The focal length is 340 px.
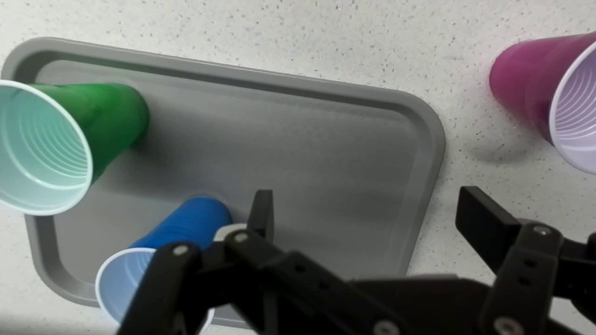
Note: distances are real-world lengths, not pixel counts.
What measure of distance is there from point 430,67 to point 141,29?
26.1 cm

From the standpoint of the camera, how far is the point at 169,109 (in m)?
0.331

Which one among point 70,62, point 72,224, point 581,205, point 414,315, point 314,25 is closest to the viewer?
point 414,315

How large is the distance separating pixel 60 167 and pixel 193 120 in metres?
0.115

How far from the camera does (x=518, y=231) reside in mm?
121

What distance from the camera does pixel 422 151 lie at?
33.0 cm

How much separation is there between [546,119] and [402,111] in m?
0.123

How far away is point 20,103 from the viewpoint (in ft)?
0.821

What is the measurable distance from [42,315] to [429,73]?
0.543 metres

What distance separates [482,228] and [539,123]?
0.128 metres

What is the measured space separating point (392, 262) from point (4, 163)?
0.358 m

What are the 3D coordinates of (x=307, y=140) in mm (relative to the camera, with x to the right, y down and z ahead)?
(9, -27, 335)

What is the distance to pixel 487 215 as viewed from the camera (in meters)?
0.135

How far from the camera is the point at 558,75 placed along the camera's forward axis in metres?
0.198

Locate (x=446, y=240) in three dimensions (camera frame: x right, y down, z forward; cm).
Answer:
(16.2, 7.9, 37.3)

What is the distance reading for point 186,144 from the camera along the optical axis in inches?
13.51

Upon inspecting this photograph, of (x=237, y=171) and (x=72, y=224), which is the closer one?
(x=237, y=171)

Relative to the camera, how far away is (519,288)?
3.13 inches

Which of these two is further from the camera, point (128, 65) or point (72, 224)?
point (72, 224)

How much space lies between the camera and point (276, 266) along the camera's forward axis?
0.300 ft

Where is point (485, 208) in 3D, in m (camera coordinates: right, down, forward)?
(0.075, 0.016, 0.136)

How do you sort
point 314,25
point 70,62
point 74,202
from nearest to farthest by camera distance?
1. point 74,202
2. point 314,25
3. point 70,62

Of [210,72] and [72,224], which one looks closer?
[210,72]
